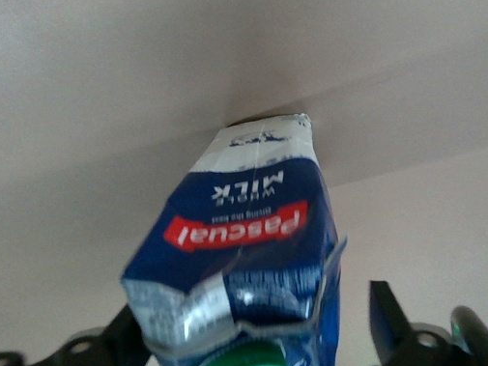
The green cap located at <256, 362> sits 5.0 centimeters from the gripper's fingertips.
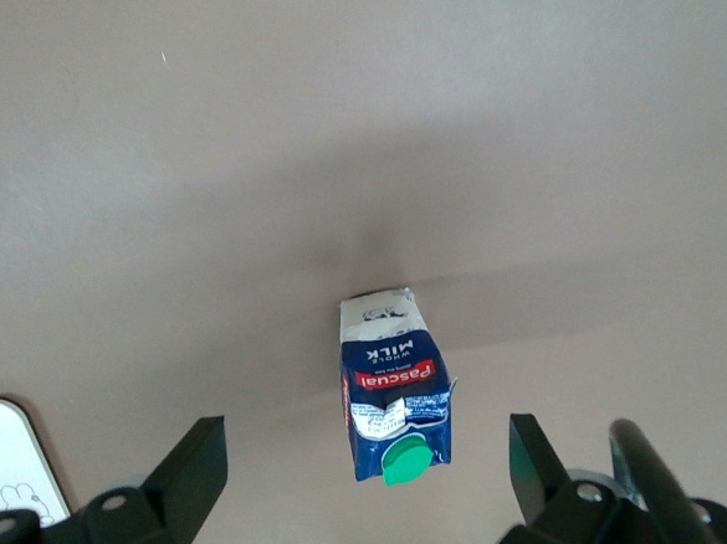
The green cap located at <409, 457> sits 17.2 centimeters from the gripper's fingertips.
